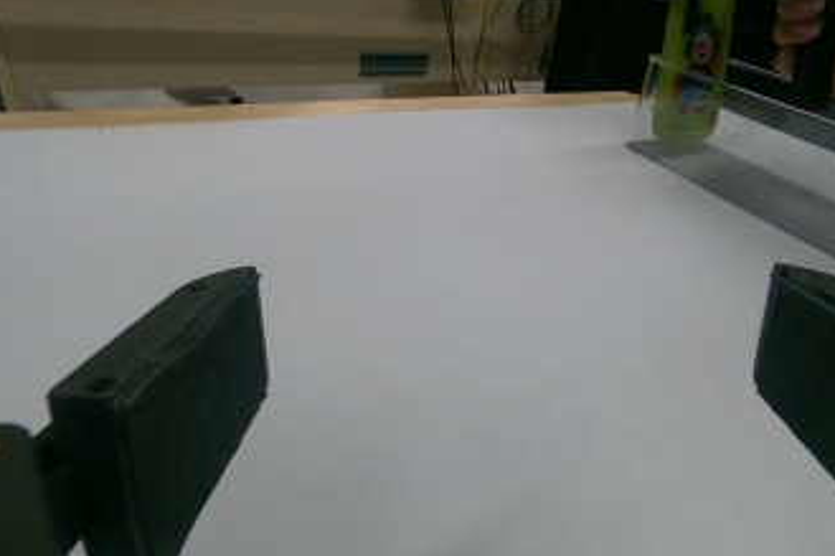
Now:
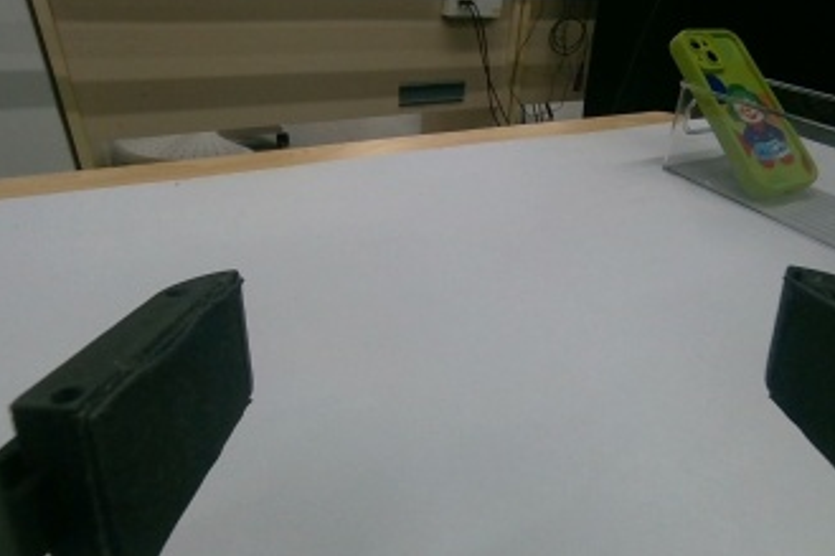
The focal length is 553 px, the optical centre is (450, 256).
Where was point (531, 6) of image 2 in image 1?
out of view
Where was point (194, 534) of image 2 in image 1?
hidden
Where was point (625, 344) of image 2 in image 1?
[584, 320]
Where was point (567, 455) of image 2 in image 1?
[520, 434]
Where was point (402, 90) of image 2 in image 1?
[363, 58]
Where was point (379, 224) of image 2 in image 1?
[330, 187]
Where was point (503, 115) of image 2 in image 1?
[466, 90]
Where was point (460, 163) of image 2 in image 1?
[420, 130]
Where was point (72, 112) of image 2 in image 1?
out of view
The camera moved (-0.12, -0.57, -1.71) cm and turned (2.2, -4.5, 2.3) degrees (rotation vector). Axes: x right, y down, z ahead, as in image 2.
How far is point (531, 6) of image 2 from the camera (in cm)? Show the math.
Match in image 1: out of view, so can't triangulate
Depth ≈ 161.6 cm
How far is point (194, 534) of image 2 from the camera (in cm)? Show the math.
Match in image 1: hidden, so can't triangulate
Depth ≈ 16.5 cm
